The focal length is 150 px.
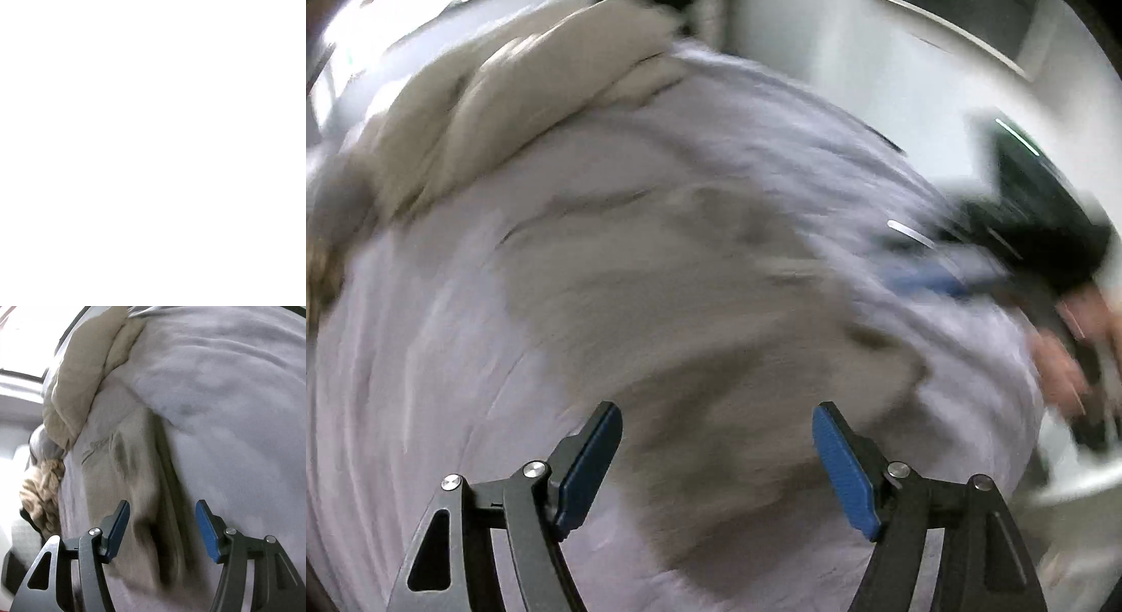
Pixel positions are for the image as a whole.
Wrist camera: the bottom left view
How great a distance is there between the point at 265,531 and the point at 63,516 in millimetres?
808

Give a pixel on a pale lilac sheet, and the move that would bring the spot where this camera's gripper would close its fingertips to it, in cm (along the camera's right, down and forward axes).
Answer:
(260,424), offset (9.8, -7.9, -1.3)

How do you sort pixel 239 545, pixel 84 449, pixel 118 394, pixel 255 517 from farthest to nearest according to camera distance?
pixel 84 449 → pixel 118 394 → pixel 255 517 → pixel 239 545

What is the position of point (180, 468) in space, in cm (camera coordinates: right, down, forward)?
(3.5, 1.2, 18.4)

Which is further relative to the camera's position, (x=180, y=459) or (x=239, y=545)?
(x=180, y=459)

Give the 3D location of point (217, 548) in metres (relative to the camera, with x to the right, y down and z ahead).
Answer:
(0.035, 0.050, 0.062)

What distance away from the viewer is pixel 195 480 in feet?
0.539

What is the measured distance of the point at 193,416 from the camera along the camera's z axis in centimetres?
17.7

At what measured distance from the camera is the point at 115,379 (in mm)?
353

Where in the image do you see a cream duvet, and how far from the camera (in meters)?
(81, 384), 0.360 meters

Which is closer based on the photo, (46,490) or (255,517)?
(255,517)

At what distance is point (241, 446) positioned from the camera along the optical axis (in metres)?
0.126

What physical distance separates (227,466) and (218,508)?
0.046 metres

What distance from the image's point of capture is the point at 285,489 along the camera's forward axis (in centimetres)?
8.9

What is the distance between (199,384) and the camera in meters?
0.171

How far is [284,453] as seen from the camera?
0.309 ft

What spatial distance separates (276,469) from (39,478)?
3.722 ft

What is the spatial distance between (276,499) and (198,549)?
0.357 ft

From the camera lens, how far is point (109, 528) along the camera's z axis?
8.2 cm
